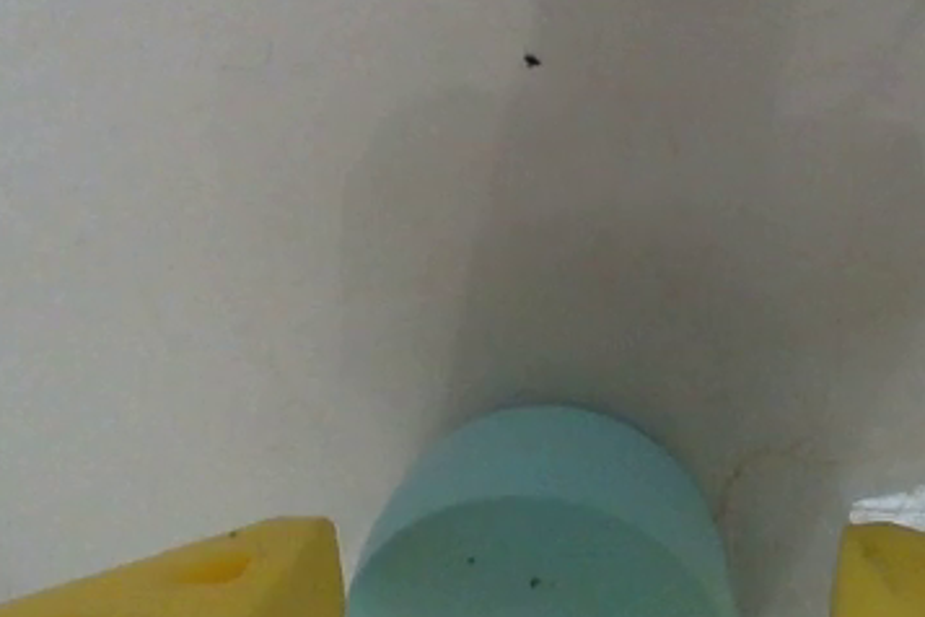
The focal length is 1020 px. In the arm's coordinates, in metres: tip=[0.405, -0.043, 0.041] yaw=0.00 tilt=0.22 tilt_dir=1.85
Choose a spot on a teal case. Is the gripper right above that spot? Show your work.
Teal case: at (540, 584)
Going straight down, the gripper lands at: (587, 565)
Error right in the picture ≈ -0.004 m
Error up in the picture ≈ -0.002 m
Picture right, in the arm's axes = (cos(yaw), sin(yaw)) = (cos(0.00), sin(0.00)) = (1.000, 0.000)
Picture up, in the arm's axes = (-sin(yaw), cos(yaw)) = (0.000, 1.000)
Move = error right × picture right + error up × picture up = -0.004 × (1.000, 0.000) + (-0.002) × (0.000, 1.000) = (-0.004, -0.002) m
Goal = tip + move = (0.405, -0.043) + (-0.004, -0.002) = (0.401, -0.045) m
Distance to move = √((-0.004)² + (-0.002)²) = 0.004 m
Lined up (within 0.02 m)? 0.004 < 0.02, so yes
